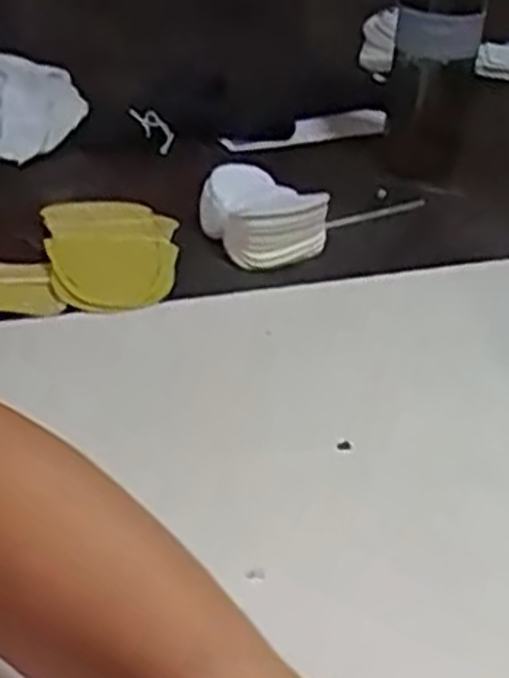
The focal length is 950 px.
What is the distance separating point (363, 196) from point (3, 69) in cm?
45.0

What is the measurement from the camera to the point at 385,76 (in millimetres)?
1200

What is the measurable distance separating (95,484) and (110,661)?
7.1 cm

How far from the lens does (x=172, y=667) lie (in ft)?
0.87

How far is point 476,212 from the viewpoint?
0.86 meters

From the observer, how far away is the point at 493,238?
847 millimetres

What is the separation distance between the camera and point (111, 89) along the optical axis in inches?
48.87

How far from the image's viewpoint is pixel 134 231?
826 mm

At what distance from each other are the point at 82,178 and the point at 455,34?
366 mm

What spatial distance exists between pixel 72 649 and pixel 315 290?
1.608 feet

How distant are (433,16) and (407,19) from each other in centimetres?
3.1

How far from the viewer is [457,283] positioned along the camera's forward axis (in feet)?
2.49

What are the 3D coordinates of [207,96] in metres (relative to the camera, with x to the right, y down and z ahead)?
(-0.053, -0.269, 1.114)

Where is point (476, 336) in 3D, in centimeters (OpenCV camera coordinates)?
(16.5, -0.1, 71.2)

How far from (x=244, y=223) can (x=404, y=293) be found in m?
0.14

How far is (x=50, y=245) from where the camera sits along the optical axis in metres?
0.78

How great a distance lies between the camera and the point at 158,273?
775 millimetres

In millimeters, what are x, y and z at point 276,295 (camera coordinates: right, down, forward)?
(17, -32, 739)
